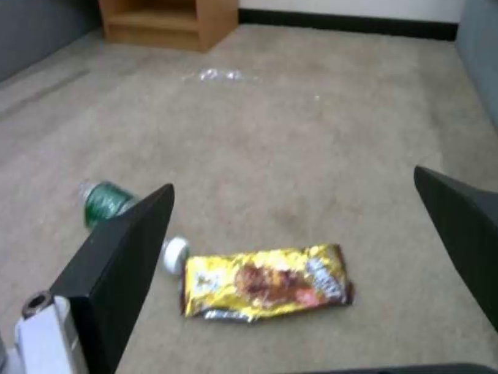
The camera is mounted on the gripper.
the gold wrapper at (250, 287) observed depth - 358 mm
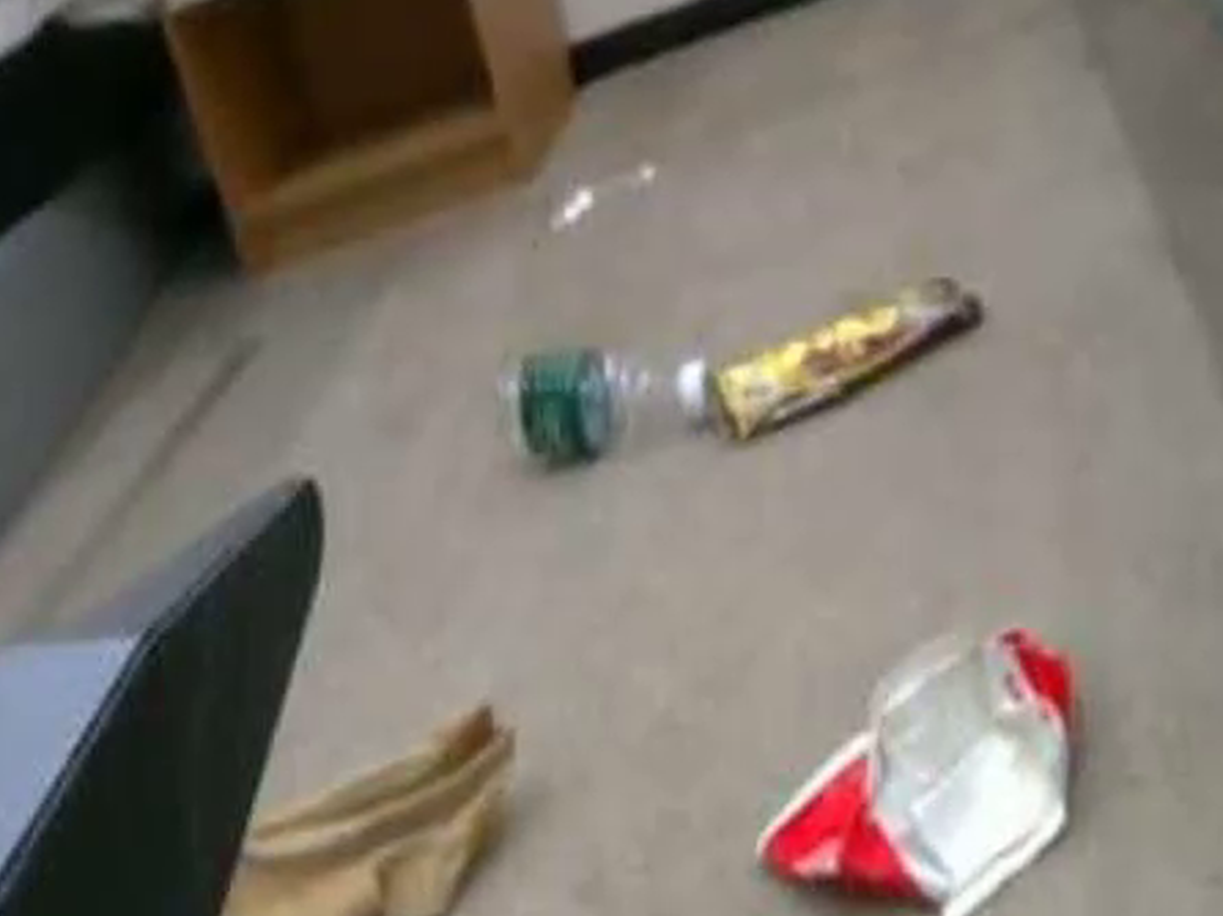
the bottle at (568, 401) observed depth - 1038 mm
